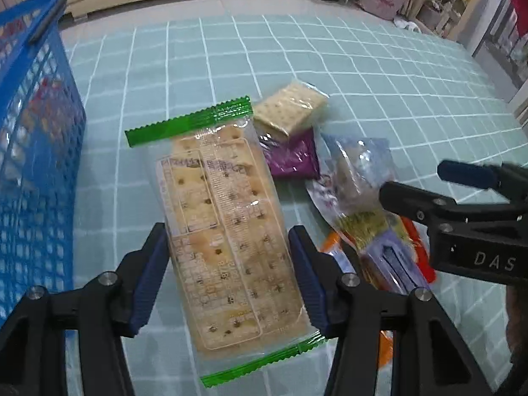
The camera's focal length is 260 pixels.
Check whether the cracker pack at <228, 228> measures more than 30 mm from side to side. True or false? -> True
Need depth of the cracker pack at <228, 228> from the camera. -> Roughly 115 mm
